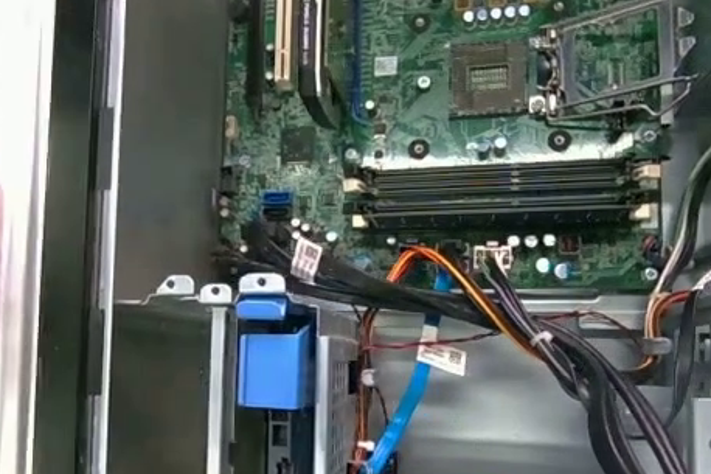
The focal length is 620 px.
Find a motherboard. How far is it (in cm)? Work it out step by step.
Pixel: (463, 97)
Edges: (226, 99), (665, 118)
Apparent size = sqrt((665 - 226)**2 + (118 - 99)**2) = 439 px
Real size ~ 24.7 cm
Depth = focal length * real size / apparent size = 620 * 24.7 / 439 = 34.9 cm
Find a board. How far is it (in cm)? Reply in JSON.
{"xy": [404, 33], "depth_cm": 35.8}
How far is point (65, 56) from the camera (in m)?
0.232
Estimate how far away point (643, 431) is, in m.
0.237
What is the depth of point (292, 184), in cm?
37.0
